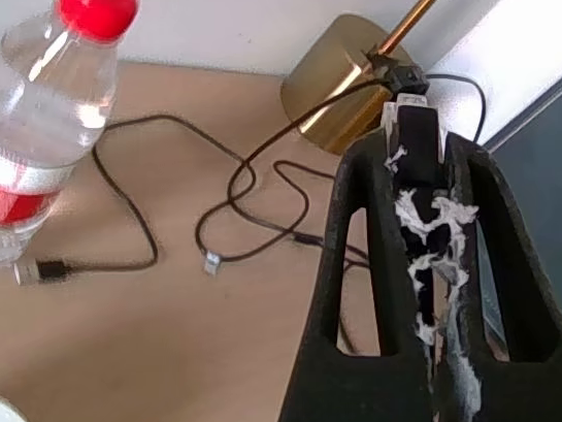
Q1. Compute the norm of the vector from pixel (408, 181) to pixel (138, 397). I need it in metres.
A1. 0.379m

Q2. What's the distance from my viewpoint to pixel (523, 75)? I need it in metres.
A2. 0.822m

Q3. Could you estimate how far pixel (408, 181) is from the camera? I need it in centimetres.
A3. 11.3cm

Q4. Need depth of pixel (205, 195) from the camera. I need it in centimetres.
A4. 60.5cm

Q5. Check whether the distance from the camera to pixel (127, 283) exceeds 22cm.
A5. yes

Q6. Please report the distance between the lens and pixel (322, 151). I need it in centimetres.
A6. 75.0cm

